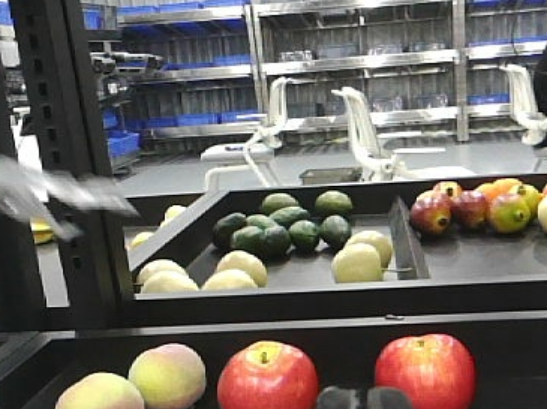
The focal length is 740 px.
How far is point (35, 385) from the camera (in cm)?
80.7
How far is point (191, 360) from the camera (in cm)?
79.6
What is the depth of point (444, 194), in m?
1.434
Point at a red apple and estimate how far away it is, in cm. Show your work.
Position in the image: (269, 379)
Opposite edges: (216, 389), (318, 389)
Apparent span = 318 - 216 = 102 px
Actual span ≈ 9.8 cm
Depth = focal length * actual span / apparent span = 740 * 9.8 / 102 = 71.1 cm
